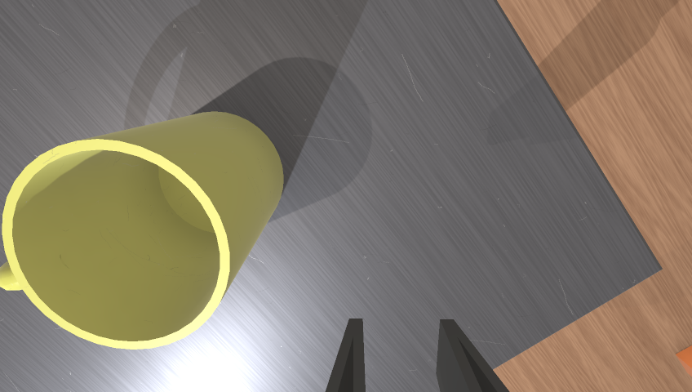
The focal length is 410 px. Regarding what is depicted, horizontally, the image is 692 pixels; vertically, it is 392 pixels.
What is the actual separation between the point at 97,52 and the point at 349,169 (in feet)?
0.45

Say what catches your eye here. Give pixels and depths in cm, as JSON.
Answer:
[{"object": "mug", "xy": [140, 226], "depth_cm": 18.6}]

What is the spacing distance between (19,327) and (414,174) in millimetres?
251

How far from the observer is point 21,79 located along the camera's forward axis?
8.01 inches

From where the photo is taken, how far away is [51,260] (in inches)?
5.31

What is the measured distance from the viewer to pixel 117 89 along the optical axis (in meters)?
0.20

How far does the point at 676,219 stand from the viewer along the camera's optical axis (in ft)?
3.91

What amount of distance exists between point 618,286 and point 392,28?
0.19 meters

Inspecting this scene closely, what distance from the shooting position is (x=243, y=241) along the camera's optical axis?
137 mm

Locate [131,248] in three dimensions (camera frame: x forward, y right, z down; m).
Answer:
(0.173, -0.091, 0.022)

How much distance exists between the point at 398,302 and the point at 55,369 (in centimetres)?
21.6

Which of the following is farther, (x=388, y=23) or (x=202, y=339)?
(x=202, y=339)

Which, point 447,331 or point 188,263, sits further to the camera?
point 188,263

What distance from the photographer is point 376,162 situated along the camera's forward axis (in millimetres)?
213

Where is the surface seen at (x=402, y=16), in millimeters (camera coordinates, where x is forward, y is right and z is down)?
(193, 27, -85)

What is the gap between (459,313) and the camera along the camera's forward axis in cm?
23.6

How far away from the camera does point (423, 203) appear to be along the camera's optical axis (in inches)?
8.59

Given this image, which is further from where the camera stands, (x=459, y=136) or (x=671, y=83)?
(x=671, y=83)
